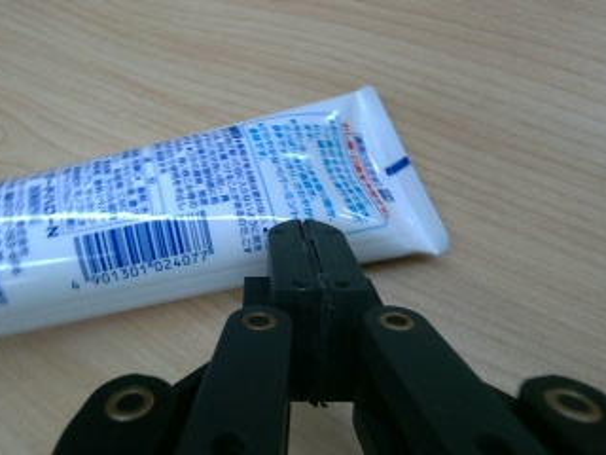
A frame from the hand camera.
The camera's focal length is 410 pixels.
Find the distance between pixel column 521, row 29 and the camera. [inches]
6.5 in
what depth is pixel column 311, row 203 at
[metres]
0.100 m
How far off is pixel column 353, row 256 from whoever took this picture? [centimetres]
8.7 cm
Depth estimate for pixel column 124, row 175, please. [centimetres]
11.5 cm
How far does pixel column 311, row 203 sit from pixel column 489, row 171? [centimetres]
7.0 cm
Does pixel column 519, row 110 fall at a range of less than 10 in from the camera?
Yes
